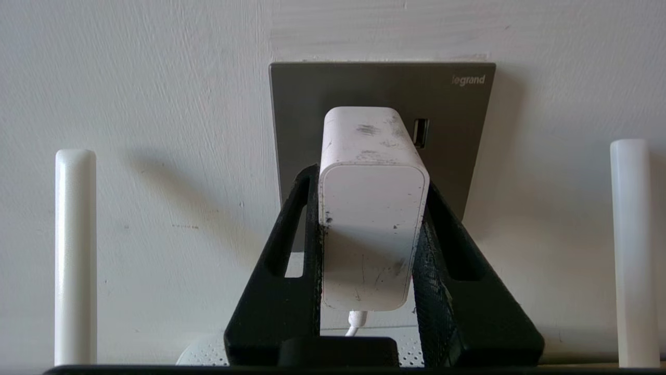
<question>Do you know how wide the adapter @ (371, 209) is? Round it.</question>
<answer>3 cm</answer>
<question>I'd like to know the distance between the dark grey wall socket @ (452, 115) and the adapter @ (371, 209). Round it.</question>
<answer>Straight line: 7 cm.</answer>
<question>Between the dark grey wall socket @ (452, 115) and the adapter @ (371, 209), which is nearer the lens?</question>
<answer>Should be the adapter.</answer>
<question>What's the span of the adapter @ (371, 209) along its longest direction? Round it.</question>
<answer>Maybe 7 cm.</answer>
